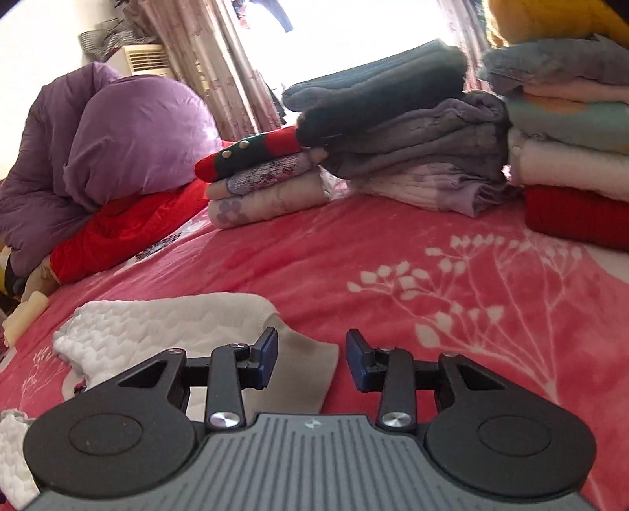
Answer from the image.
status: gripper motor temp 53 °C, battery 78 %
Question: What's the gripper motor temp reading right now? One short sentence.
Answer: The gripper motor is at 53 °C.

Question: I want to know how far the point located at x=307, y=370 is from the camera. I need it in centimeters. Just the number.
Answer: 17.5

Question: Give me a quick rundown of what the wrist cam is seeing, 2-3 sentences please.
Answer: The gripper is facing a bed with a red floral cover, with a white quilted cloth lying loose just ahead of the jaws. Several stacks of folded fabric sit further back, next to a bulky purple bundle on the left. A bright window with patterned curtains is behind it all.

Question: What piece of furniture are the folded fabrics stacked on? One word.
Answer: Bed

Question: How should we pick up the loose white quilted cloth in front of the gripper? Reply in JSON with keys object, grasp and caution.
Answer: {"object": "white quilted cloth", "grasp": "pinch a raised fold or edge and lift slowly", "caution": "avoid catching the bed cover underneath"}

Question: What's the camera depth reading for pixel x=453, y=278 in centimeters? Just the number.
Answer: 20.6

Question: So how far is the point located at x=307, y=370 from pixel x=254, y=250 in centimeters? Just the number.
Answer: 21.3

Question: Give the depth of pixel x=254, y=250 relative to the camera. I need it in centimeters. Just the number.
Answer: 35.8

